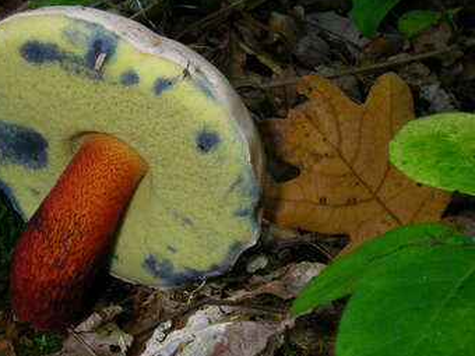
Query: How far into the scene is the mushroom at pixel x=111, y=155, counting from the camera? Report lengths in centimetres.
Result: About 27.3cm from the camera.
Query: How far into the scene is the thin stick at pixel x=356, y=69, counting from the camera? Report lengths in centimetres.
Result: About 34.7cm from the camera.
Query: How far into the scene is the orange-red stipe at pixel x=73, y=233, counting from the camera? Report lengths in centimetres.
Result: About 27.5cm from the camera.
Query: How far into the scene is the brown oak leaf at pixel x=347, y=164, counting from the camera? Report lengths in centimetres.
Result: About 28.6cm from the camera.
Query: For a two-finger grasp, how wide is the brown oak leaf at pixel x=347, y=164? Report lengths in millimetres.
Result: About 62mm across.
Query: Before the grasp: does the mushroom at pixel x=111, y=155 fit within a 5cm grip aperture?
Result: No.
